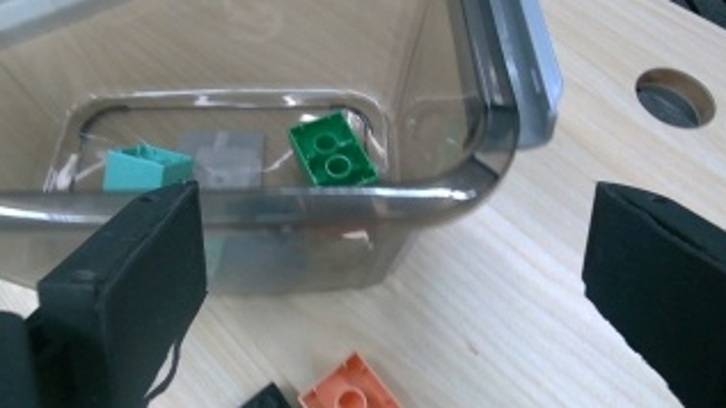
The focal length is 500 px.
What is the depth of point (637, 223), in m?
0.08
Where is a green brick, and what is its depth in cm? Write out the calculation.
Position in the image: (330, 147)
Edge pixels: (301, 169), (360, 143)
Size in pixels = √((360 - 301)² + (169 - 143)²) = 64 px
Physical size ≈ 3.5 cm
Distance = focal length · physical size / size in pixels = 500 · 3.5 / 64 = 27.3 cm
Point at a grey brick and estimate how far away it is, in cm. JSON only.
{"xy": [223, 152], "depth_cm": 28.8}
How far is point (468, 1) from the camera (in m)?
0.17
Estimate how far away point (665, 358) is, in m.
0.08
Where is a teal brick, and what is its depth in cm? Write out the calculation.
Position in the image: (147, 168)
Edge pixels: (104, 168), (191, 168)
Size in pixels = 191 - 104 = 87 px
Physical size ≈ 4.3 cm
Distance = focal length · physical size / size in pixels = 500 · 4.3 / 87 = 24.7 cm
